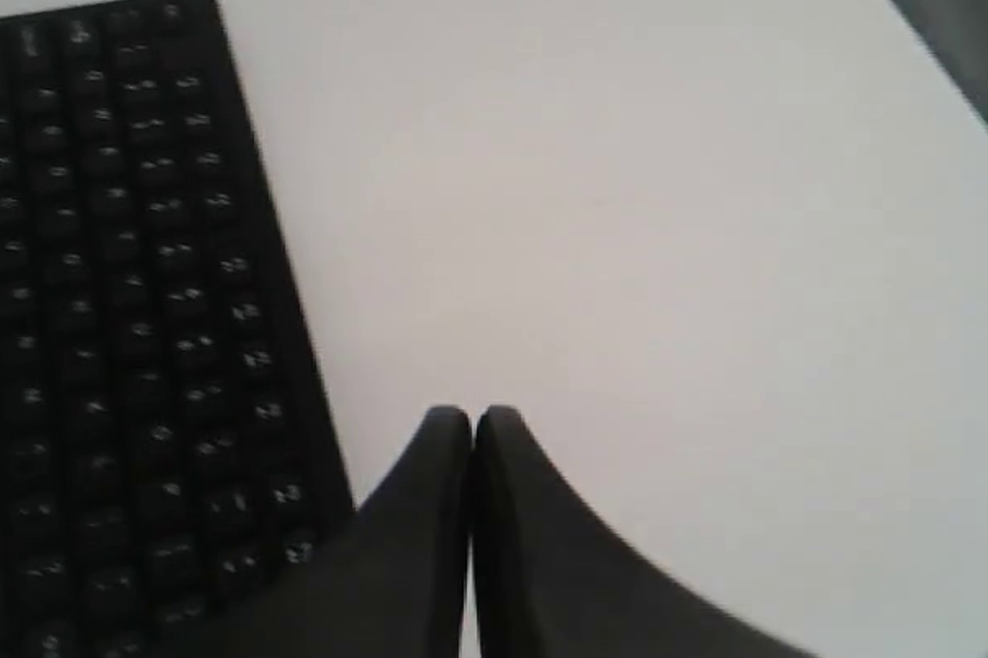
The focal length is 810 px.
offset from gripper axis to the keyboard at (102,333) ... left by 12.7 cm, then down by 4.4 cm
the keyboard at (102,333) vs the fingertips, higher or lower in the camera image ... higher
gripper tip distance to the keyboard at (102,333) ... 21.2 cm
